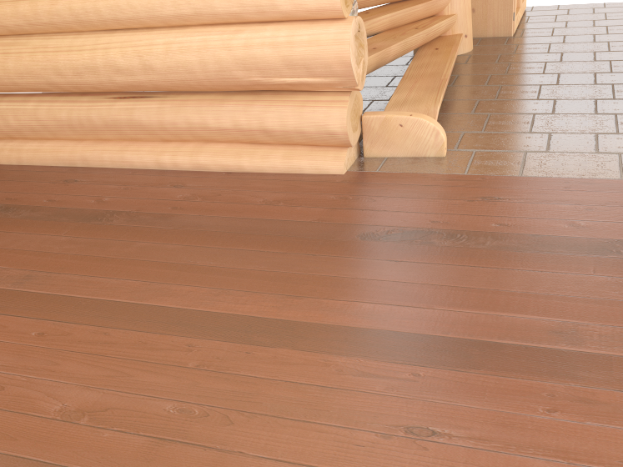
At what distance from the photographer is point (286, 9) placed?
419cm

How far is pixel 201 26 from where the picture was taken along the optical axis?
4.49m

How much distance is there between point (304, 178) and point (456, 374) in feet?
7.01

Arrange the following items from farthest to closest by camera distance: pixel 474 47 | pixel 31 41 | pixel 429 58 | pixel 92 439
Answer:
pixel 474 47 → pixel 429 58 → pixel 31 41 → pixel 92 439

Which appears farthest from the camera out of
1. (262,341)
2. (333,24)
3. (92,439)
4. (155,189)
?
(155,189)

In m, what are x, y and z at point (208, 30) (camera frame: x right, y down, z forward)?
(-0.61, -1.21, 4.44)

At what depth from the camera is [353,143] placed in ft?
14.7

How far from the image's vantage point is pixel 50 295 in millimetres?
3314

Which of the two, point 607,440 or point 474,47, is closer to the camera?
point 607,440

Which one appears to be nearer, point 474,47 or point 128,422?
point 128,422

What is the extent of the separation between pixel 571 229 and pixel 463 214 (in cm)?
52

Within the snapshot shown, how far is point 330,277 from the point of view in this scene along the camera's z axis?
3.27 meters

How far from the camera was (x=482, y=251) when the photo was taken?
3.39 metres

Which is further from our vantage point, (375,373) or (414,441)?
(375,373)

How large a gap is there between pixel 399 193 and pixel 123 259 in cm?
155

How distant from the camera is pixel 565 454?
7.07 feet

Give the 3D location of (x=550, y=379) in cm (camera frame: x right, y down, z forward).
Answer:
(79, 48, 249)

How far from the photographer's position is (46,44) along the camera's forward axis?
4831mm

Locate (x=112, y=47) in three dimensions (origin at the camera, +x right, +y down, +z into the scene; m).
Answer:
(-1.26, -1.18, 4.65)

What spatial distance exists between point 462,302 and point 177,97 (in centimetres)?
257

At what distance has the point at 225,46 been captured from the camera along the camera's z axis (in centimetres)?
438

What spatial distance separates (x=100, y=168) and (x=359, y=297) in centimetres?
258

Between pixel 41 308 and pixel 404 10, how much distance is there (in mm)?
4428
